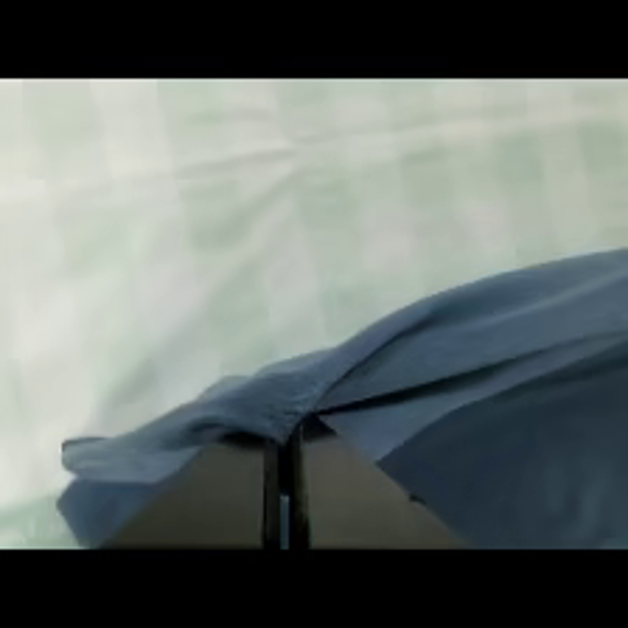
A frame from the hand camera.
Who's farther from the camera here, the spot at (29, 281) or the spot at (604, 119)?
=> The spot at (604, 119)
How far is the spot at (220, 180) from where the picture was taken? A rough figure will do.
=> ~435 mm
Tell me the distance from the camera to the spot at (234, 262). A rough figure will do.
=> ~437 mm
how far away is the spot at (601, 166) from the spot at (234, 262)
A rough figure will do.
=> ~297 mm
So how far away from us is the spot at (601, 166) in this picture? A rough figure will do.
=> ~517 mm
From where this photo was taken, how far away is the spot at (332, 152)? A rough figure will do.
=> ~456 mm
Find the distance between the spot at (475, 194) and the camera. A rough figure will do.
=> ~486 mm
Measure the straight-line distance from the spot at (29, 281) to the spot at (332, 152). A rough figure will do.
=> ~212 mm
